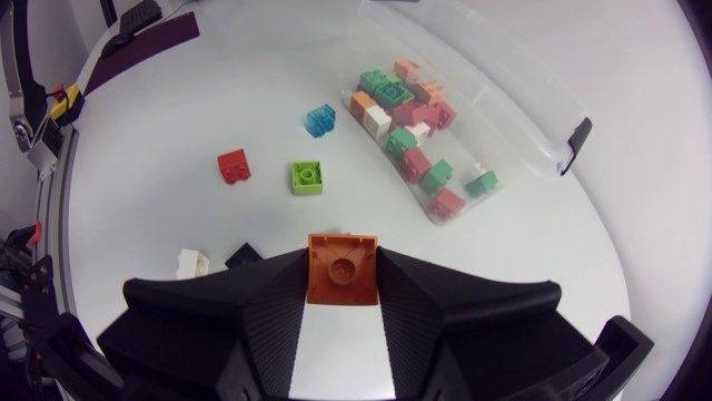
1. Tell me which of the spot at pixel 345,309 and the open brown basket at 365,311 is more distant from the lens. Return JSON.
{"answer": null}
2. How much further away from here is the spot at pixel 168,230 than the spot at pixel 408,264, in cm? Return JSON.
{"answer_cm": 16.1}
3. The spot at pixel 223,106 is how far from the camera, in cm? Return JSON.
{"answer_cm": 33.4}
4. the depth at the orange brick at 342,267, in cm? Return JSON.
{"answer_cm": 10.4}
